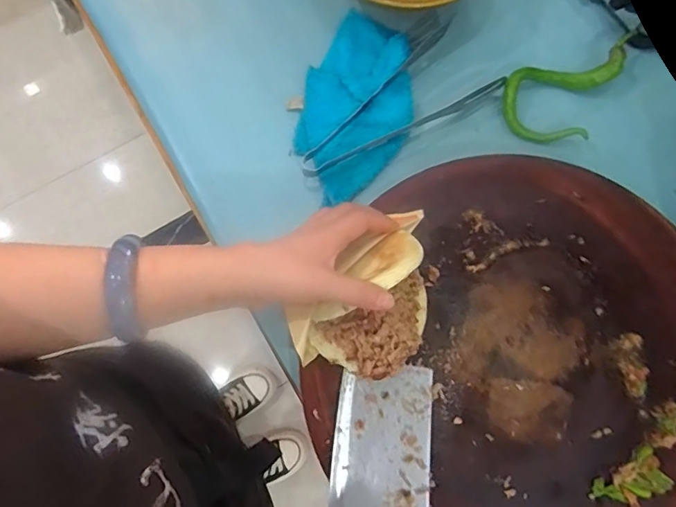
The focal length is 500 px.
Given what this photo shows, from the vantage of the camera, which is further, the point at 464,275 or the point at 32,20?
the point at 32,20

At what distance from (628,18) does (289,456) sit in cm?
107.6

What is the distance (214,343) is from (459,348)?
2.986ft

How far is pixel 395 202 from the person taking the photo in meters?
0.470

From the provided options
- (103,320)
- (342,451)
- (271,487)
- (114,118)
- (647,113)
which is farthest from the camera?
(114,118)

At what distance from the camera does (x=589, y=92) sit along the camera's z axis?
0.545 m

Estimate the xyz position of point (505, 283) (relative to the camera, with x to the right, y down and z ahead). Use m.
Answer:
(0.154, 0.028, 0.456)

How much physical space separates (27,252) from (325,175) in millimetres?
281

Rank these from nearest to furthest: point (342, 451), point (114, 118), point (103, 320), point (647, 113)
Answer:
point (103, 320) → point (342, 451) → point (647, 113) → point (114, 118)

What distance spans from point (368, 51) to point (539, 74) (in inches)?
7.26

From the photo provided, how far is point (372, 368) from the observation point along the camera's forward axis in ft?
1.384

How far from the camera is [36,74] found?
150.5cm

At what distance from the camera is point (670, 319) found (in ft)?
1.479

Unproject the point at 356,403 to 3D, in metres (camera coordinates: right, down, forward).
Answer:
(0.016, 0.127, 0.420)

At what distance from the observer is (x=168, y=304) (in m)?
0.337

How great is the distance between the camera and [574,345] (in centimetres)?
44.5

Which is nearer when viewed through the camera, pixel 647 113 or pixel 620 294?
pixel 620 294

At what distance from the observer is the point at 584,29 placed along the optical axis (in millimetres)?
575

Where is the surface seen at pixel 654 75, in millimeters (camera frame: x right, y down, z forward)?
(354, -199, 555)

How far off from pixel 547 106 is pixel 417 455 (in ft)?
1.284

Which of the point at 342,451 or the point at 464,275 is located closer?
the point at 342,451

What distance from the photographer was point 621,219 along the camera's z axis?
0.469 m

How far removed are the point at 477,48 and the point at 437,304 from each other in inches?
12.12
